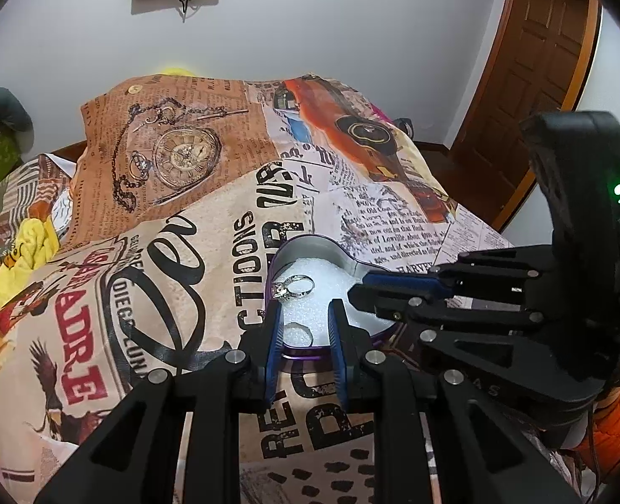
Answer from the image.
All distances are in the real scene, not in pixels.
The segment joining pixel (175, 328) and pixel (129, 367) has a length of 5.0 cm.
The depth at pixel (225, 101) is 46.2 cm.
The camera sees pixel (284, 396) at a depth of 14.0 cm.
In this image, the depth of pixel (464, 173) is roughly 174.8 cm.
